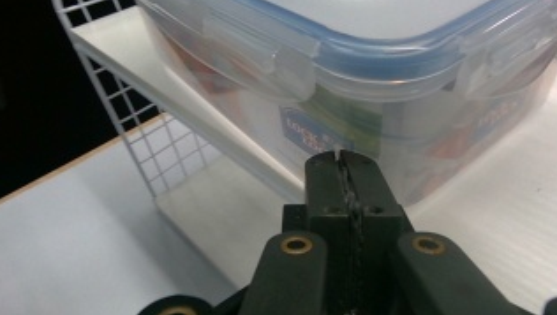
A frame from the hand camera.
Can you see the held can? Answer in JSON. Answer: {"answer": false}
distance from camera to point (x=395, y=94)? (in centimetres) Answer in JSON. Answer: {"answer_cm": 8.5}
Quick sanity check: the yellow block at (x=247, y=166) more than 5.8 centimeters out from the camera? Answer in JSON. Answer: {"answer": null}
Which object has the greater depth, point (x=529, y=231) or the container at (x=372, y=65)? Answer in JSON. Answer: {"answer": "point (x=529, y=231)"}
